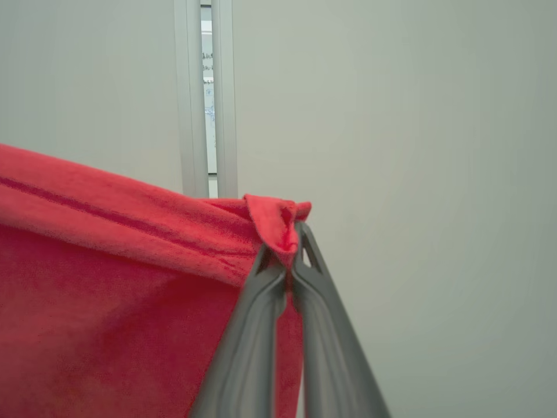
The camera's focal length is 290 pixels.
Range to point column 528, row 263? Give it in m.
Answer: Around 0.474 meters.
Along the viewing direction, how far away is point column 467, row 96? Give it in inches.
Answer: Maybe 17.8 inches.
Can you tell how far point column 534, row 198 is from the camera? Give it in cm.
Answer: I'd say 46.5 centimeters.
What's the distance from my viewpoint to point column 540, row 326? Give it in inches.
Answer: About 19.0 inches from the camera.
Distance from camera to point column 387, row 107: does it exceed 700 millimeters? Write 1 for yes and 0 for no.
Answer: 0
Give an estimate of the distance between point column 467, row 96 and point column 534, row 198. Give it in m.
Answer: Around 0.206 meters.
